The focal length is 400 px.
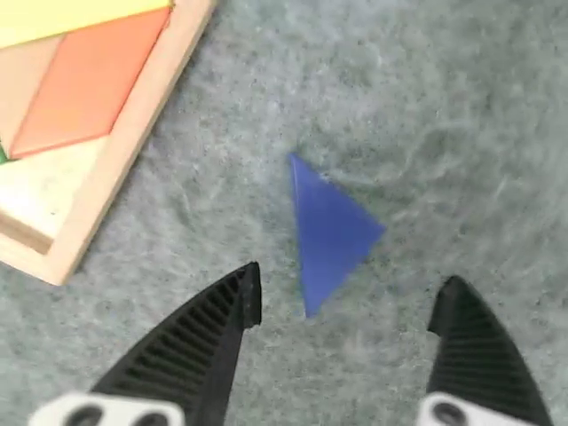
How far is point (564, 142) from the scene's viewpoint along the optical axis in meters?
0.163

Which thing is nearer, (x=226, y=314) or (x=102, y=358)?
(x=226, y=314)

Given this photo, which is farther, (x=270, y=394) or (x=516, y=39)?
(x=270, y=394)

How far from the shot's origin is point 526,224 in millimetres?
170

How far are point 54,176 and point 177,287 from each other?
0.207 feet

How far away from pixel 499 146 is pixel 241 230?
108mm

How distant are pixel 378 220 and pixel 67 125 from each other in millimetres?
122

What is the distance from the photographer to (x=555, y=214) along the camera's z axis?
0.170 metres

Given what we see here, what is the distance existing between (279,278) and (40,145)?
101 millimetres

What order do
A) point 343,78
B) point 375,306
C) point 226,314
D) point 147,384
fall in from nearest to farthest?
point 147,384 < point 226,314 < point 343,78 < point 375,306

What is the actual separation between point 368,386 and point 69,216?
144mm

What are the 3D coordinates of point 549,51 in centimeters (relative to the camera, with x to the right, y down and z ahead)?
(10.5, -6.1, 15.5)

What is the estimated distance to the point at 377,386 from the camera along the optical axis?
0.182 meters

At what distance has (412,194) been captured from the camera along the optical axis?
6.47 inches

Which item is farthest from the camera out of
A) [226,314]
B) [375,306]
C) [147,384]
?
[375,306]

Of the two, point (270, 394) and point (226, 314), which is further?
point (270, 394)

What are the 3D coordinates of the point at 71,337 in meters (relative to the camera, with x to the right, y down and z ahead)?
(-0.086, 0.053, 0.167)

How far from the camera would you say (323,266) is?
0.168 metres

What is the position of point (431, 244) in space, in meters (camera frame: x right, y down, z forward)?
(0.064, 0.015, 0.170)

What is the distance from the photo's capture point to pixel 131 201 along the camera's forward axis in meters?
0.157

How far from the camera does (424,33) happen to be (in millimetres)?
152

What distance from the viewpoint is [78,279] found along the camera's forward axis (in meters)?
0.162
